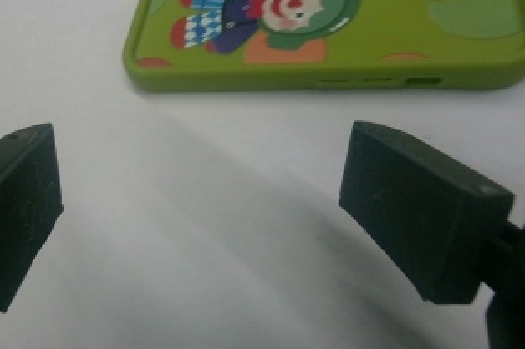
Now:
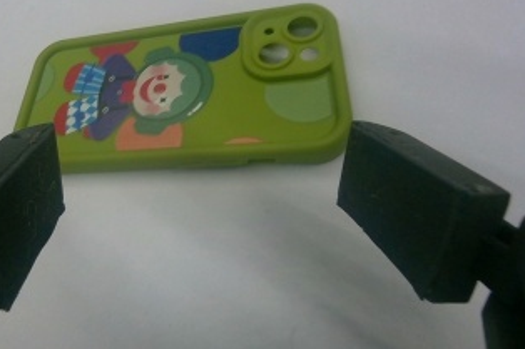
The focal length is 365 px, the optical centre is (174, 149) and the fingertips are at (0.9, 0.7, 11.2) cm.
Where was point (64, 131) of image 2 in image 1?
[183, 44]
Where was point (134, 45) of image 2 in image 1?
out of view
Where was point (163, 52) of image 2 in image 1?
out of view
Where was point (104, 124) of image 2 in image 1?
[230, 38]
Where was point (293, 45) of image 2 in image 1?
out of view
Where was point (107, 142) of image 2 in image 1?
[235, 56]
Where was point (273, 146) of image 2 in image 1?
[442, 62]
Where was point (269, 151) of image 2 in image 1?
[436, 68]
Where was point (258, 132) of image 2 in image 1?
[421, 49]
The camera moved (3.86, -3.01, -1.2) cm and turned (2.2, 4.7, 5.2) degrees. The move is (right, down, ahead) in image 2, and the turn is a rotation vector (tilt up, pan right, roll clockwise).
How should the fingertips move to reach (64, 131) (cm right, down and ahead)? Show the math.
Match in image 1: (183, 44)
Lens distortion: small
With the camera's turn undone = (183, 44) rotated by (-2.2, -4.7, -5.2) degrees = (144, 60)
Parallax in x = 144 - 64 = 80 px
Pixels from centre = 144 - 174 = -30 px
Depth = (focal length * move right - pixels from centre * move ahead) / parallax = (365 * 3.86 - (-30) * (-1.2)) / 80 = (1408.9 - 36) / 80 = 1372.9 / 80 = 17.2 cm
Right of the camera = (x - centre x) * depth / focal length = (64 - 174) * 17.2 / 365 = -5.2 cm
Down from the camera = (y - centre y) * depth / focal length = (131 - 149) * 17.2 / 365 = -0.8 cm
Offset = (right, down, depth) - fingertips = (-5.2, -0.8, 17.2) - (0.9, 0.7, 11.2) = (-6.1, -1.5, 6.0) cm
Between the fingers? no
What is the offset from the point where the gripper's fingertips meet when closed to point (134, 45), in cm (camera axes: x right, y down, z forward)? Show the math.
Match in image 1: out of view, so can't triangulate
Depth ~ 18.5 cm
Right of the camera = (x - centre x) * depth / focal length = (134 - 174) * 18.5 / 365 = -2.0 cm
Down from the camera = (y - centre y) * depth / focal length = (45 - 149) * 18.5 / 365 = -5.3 cm
Offset = (right, down, depth) - fingertips = (-2.0, -5.3, 18.5) - (0.9, 0.7, 11.2) = (-2.9, -6.0, 7.3) cm
Between the fingers? no
